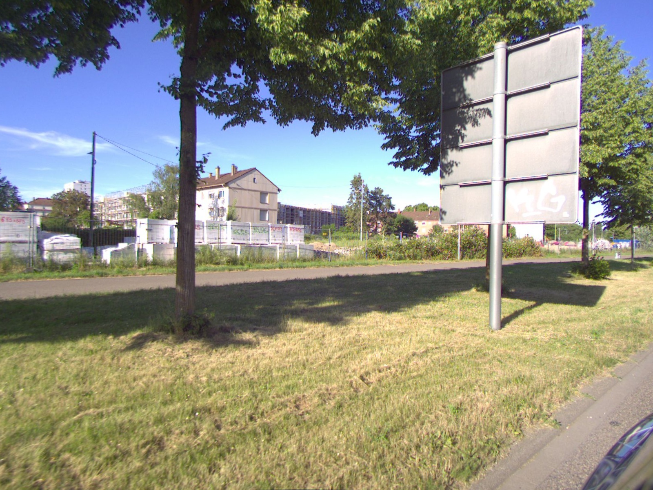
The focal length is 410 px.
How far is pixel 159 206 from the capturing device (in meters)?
57.1

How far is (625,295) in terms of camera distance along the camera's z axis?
12.3 metres

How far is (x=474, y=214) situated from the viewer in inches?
310

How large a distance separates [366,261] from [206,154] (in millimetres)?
17700

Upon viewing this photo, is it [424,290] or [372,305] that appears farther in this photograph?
[424,290]

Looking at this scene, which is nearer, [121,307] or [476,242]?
[121,307]

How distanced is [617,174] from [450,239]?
14120 mm

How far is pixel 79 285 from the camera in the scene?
11121mm

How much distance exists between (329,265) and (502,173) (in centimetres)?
1403

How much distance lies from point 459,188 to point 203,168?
492cm

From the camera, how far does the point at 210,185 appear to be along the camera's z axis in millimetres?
65395

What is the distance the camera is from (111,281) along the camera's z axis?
39.6ft

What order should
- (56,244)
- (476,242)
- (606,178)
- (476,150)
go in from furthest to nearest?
(476,242)
(606,178)
(56,244)
(476,150)

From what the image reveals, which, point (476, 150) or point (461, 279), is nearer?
point (476, 150)

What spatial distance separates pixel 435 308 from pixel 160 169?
178ft

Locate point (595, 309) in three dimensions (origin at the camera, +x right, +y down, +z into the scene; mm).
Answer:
(5937, 1373, 9320)

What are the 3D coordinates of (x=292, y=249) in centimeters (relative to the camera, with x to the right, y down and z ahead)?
(-180, 24, 2136)

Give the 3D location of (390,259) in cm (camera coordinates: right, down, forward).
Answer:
(384, 86, 2487)

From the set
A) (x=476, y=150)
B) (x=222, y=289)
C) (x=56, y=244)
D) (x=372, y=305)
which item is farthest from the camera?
(x=56, y=244)

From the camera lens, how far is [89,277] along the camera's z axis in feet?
41.8

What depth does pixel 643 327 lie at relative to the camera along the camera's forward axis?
7.35 metres

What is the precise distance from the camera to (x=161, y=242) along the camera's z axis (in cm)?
1740

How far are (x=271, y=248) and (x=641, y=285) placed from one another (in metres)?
15.3
